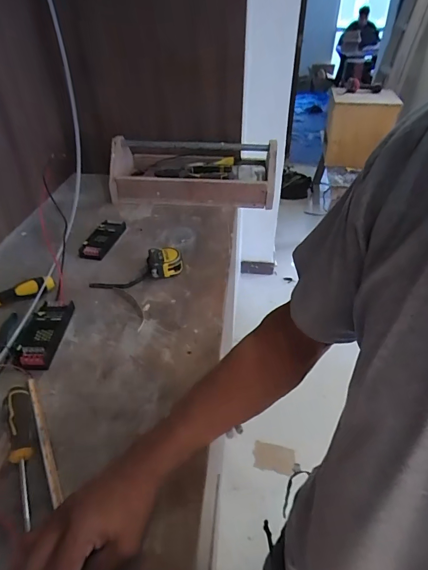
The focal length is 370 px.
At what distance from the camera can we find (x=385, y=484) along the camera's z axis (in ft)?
0.801

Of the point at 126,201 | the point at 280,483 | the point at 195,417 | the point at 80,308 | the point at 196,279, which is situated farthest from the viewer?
the point at 280,483

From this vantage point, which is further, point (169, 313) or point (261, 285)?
point (261, 285)

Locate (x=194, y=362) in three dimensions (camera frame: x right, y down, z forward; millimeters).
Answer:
(-31, 123, 587)

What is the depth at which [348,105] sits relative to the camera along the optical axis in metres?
2.191

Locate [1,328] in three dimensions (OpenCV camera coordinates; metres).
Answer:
(-0.359, 0.073, 0.623)

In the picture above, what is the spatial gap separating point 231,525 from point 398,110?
225.2 centimetres

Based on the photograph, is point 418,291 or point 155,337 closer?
point 418,291

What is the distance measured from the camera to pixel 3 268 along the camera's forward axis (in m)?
0.742

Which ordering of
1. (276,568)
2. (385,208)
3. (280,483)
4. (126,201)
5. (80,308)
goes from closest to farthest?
(385,208) → (276,568) → (80,308) → (126,201) → (280,483)

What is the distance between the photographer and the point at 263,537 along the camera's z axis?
1.183 metres

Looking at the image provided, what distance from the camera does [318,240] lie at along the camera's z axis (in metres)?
0.391

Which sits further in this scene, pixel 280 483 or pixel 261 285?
pixel 261 285

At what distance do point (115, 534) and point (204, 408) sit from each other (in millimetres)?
145

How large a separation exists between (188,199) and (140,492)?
2.436 ft

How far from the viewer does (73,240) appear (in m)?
0.893

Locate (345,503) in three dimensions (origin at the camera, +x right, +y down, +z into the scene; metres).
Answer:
(0.104, 0.173, 0.292)

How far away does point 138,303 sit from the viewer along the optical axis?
679 mm

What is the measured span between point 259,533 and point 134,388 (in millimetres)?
958

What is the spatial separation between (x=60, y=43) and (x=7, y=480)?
0.965 meters

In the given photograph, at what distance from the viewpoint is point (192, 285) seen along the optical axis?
0.740 m

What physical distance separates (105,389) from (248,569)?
95.6cm

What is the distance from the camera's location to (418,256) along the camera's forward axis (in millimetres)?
233
